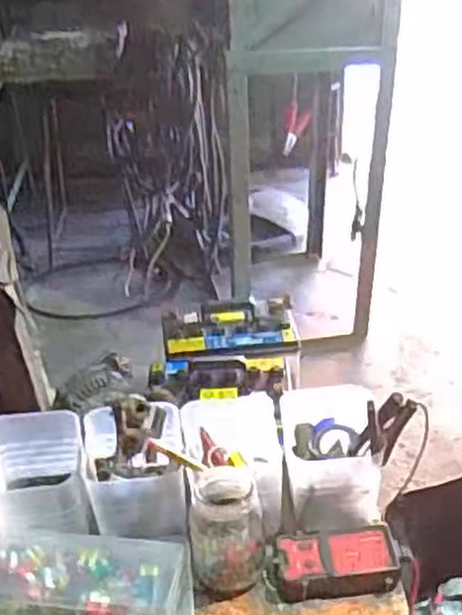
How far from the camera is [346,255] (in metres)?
2.066

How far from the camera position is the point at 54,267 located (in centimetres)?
215.5

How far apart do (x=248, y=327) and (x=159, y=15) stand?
1217 mm

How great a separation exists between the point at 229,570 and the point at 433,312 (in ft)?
4.466

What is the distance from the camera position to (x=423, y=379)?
66.31 inches

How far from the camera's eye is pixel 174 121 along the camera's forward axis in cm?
178.9

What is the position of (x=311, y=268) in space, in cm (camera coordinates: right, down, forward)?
(22.2, -9.9, 213.6)

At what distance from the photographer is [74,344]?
1756 mm

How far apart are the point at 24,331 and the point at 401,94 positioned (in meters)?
1.474

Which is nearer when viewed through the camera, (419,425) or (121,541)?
(121,541)

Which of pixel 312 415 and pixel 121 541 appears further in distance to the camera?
pixel 312 415

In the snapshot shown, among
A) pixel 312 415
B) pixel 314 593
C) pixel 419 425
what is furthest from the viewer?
pixel 419 425

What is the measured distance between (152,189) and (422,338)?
74.5 centimetres

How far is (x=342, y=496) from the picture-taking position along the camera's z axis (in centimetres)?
68.6

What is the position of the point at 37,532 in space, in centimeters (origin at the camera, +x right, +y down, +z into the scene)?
(-16.9, 19.6, 66.2)

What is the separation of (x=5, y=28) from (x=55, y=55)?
534mm

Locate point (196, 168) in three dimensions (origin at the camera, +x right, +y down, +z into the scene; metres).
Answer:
(-0.071, -0.297, 1.816)

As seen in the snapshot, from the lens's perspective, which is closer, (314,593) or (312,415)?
(314,593)

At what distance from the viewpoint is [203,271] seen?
2.103 metres

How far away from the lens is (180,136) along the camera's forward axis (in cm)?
179.9

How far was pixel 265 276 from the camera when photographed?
2.145 meters

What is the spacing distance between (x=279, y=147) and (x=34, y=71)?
992mm

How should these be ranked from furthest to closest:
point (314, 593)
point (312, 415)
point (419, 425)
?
point (419, 425), point (312, 415), point (314, 593)
